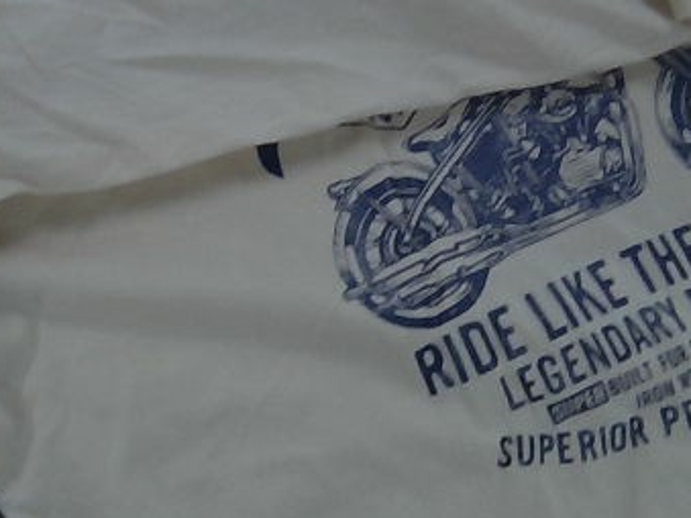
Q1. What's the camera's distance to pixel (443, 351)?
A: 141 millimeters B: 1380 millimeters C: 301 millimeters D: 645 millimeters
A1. C: 301 millimeters

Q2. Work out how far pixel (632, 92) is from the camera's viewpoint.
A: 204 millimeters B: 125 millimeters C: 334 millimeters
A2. C: 334 millimeters

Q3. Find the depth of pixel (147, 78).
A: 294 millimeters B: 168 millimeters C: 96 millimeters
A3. A: 294 millimeters

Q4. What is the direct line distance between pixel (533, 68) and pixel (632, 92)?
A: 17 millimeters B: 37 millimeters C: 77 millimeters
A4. B: 37 millimeters

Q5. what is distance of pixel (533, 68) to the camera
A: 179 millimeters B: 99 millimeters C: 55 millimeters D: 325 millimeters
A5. D: 325 millimeters

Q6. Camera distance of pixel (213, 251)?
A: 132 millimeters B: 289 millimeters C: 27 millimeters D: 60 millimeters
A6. B: 289 millimeters

